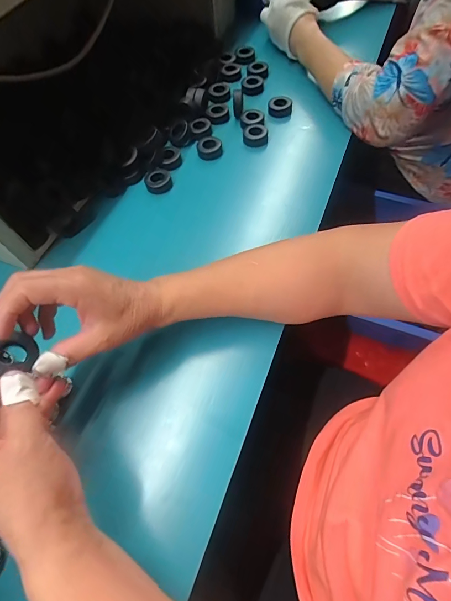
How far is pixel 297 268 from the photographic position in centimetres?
31.9

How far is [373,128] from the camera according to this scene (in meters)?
0.483

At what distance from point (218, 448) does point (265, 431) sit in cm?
25.4

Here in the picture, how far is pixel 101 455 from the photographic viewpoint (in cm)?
34.3

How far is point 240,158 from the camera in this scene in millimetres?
522

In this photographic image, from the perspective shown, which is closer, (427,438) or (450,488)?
(450,488)

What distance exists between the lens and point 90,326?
285mm

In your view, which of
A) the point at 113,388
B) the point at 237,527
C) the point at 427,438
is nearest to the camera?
the point at 427,438

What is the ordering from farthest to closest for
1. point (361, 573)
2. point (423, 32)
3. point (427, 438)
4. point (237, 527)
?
point (237, 527), point (423, 32), point (361, 573), point (427, 438)

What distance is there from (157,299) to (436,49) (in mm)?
454

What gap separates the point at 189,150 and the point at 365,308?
1.197 feet

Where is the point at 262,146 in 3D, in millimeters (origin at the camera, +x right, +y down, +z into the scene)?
(57, -237, 525)

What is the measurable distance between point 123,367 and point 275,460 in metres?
0.313

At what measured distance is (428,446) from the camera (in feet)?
0.783

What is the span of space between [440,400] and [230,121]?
0.514 meters

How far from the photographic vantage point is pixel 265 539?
0.501m

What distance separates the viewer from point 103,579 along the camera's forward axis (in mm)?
212

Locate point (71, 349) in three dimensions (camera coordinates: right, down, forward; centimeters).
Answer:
(-12.6, 4.0, 27.9)

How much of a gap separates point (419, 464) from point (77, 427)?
0.305 metres

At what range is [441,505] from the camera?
21.2 centimetres

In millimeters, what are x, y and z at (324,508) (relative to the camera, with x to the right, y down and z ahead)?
(100, 210, 345)

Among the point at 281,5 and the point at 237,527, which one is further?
the point at 281,5

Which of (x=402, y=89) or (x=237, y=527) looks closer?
(x=402, y=89)
